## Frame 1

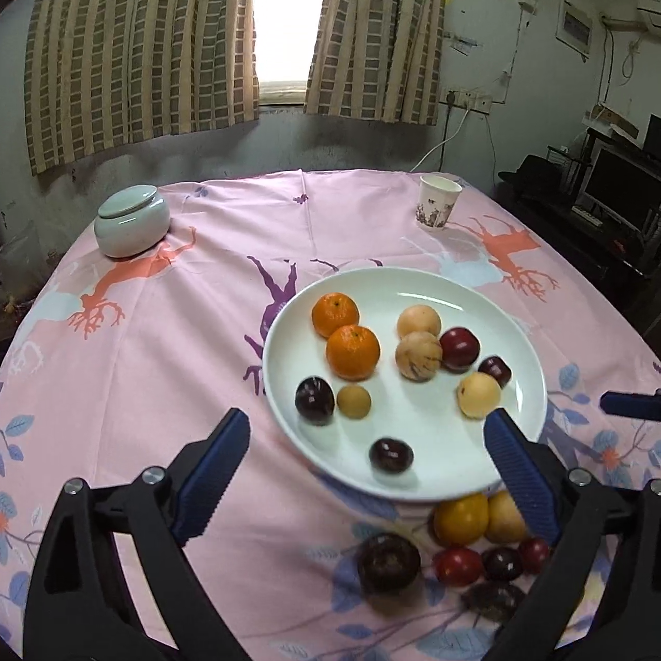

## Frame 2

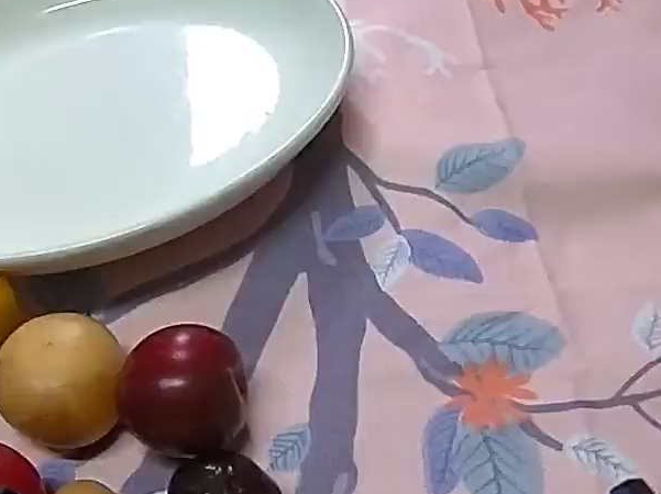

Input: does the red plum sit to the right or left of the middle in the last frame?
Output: Left.
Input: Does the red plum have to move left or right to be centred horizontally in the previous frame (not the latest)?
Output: Left.
